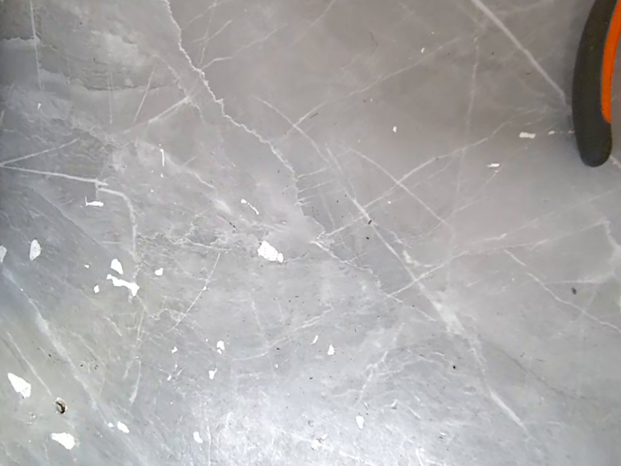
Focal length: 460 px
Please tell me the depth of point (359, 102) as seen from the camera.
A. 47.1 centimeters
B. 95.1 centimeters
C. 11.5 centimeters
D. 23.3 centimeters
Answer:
D
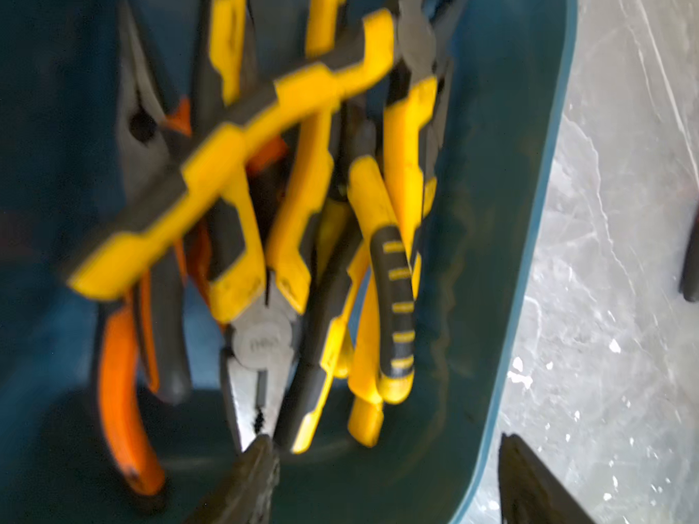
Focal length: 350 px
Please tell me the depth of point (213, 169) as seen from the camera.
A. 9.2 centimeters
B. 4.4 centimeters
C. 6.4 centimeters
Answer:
A
